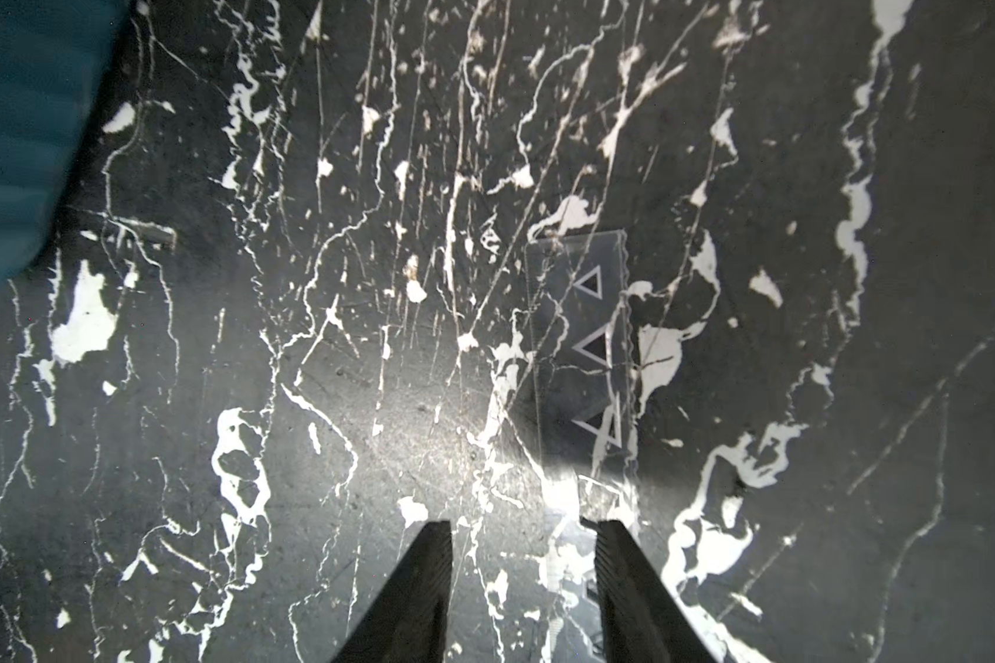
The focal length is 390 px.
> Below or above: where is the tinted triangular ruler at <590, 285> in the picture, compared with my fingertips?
Above
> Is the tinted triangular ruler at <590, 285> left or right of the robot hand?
Right
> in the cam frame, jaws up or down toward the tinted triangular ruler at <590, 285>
Up
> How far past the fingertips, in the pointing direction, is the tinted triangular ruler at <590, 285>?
Roughly 5 centimeters
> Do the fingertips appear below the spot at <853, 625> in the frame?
No
